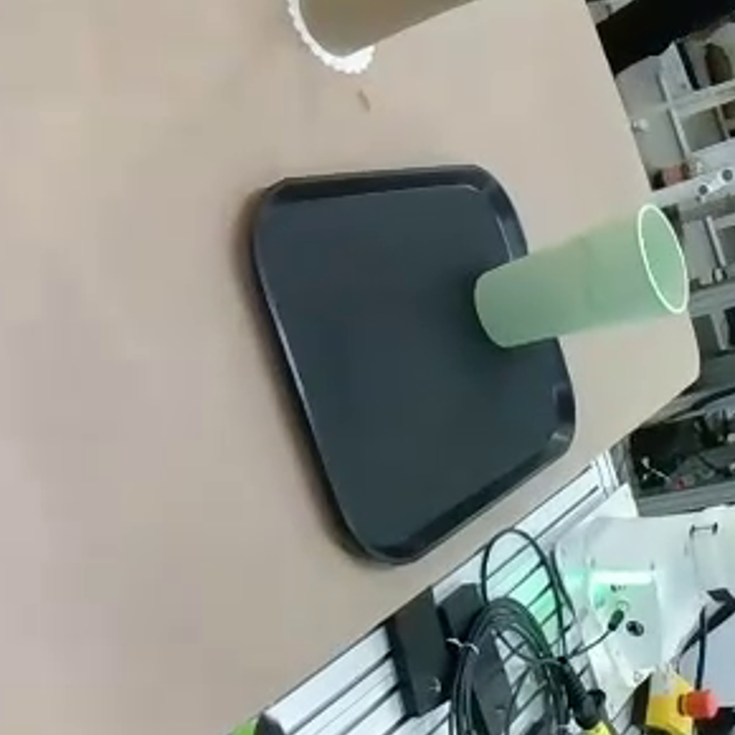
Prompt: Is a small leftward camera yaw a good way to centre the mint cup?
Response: no

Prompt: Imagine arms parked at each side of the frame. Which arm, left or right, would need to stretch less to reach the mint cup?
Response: right

